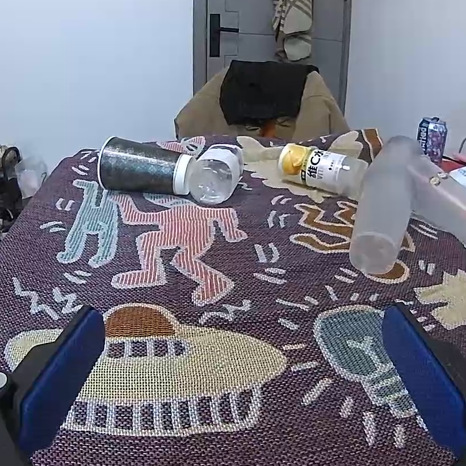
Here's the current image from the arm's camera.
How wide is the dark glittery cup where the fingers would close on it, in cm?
About 7.3 centimeters.
